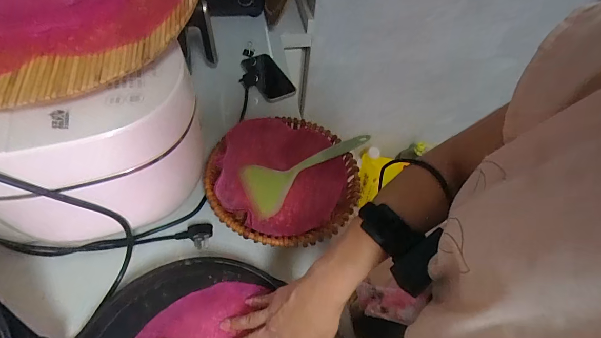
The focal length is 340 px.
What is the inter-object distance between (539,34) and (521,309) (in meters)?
1.209

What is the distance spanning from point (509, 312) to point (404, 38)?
3.328 ft

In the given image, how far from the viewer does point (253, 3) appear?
0.934 metres

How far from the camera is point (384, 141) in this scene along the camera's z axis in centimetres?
141.5

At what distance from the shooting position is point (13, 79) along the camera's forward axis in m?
0.339

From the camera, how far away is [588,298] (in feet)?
0.553

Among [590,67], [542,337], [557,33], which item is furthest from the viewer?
[557,33]

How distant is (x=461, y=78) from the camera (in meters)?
1.226

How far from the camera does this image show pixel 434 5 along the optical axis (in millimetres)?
964

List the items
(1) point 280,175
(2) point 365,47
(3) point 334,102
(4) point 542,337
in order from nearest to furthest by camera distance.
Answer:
(4) point 542,337 → (1) point 280,175 → (2) point 365,47 → (3) point 334,102

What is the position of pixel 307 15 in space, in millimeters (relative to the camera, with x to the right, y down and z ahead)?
(20, -435, 953)

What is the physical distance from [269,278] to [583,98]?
381 millimetres

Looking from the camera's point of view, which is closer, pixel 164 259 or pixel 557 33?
pixel 557 33

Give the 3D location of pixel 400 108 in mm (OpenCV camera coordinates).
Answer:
(388, -235, 1305)

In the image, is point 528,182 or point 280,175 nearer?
point 528,182

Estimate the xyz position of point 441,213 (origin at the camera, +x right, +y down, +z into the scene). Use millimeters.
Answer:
(145, 46, 347)

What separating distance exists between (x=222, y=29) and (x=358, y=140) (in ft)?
2.008

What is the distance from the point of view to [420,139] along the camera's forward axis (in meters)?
1.406

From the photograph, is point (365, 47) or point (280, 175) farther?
point (365, 47)

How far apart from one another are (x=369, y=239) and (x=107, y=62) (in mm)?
336

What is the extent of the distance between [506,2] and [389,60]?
358 millimetres

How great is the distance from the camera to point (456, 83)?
4.080 ft

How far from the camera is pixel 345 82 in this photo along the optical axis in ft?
3.841
